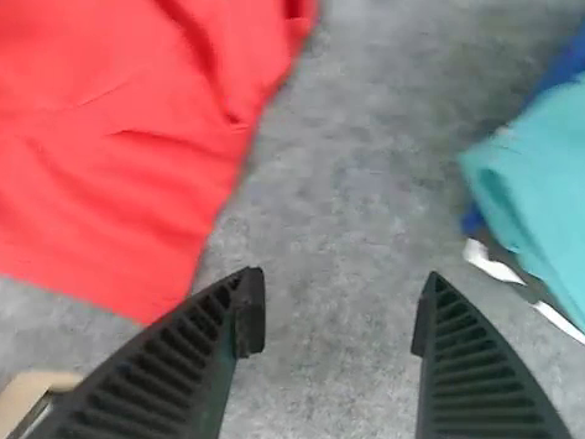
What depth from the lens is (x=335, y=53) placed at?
0.781ft

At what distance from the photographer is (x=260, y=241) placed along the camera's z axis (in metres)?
0.257

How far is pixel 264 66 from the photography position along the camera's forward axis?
21.5cm

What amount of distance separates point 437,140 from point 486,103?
0.028 m

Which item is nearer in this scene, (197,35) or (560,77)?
(197,35)

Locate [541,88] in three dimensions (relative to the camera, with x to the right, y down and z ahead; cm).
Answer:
(11.2, -5.9, 24.7)

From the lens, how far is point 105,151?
0.233m

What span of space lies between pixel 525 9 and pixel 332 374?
191 millimetres

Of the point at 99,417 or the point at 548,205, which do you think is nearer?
the point at 99,417

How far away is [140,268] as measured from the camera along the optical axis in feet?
0.817

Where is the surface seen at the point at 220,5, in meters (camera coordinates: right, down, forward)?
(-0.026, -0.078, 0.201)

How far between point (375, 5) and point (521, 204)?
0.104 m

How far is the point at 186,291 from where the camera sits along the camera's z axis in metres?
0.253

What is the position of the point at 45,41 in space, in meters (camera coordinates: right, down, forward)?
(-0.094, -0.068, 0.213)

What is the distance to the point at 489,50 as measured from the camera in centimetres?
24.3

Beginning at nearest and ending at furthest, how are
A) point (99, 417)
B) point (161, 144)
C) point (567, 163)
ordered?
point (99, 417) → point (567, 163) → point (161, 144)

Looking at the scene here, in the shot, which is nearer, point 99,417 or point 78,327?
point 99,417

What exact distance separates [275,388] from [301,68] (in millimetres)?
153

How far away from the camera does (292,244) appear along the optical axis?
0.258 meters

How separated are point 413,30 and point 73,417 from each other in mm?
207

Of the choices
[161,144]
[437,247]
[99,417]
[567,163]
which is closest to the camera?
[99,417]

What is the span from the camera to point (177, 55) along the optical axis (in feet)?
0.695

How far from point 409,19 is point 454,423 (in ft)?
0.631
